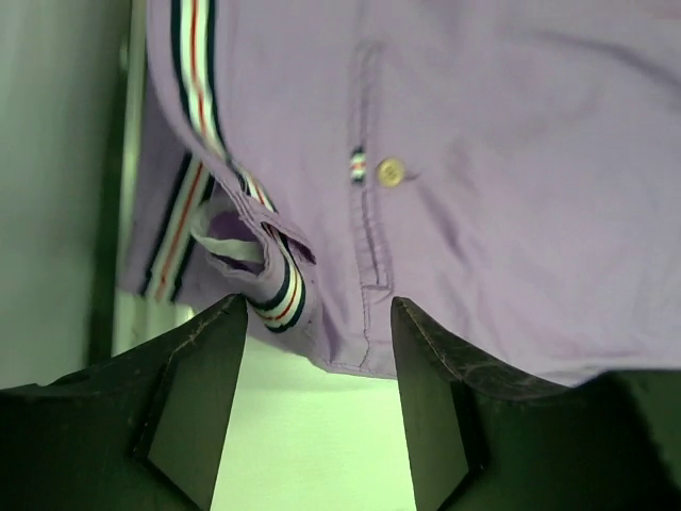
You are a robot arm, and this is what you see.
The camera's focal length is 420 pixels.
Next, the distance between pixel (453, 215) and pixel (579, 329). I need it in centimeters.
~13.5 cm
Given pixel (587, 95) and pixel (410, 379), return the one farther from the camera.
pixel (587, 95)
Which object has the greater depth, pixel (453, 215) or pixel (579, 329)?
pixel (579, 329)
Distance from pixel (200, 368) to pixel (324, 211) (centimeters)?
~14.1 cm
